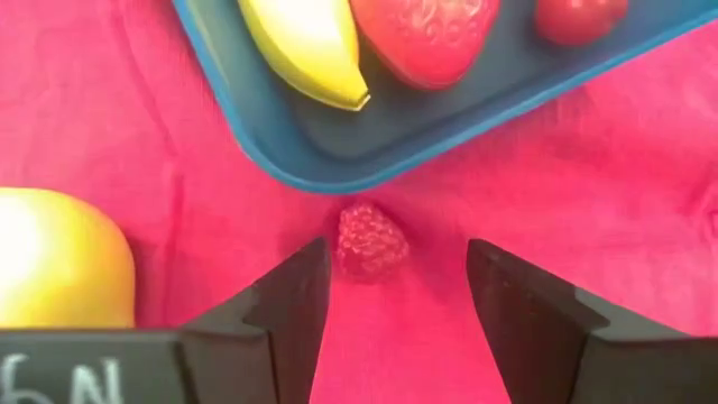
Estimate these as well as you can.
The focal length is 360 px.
Please tell me whether the small red raspberry or the lemon is farther from the camera.
small red raspberry
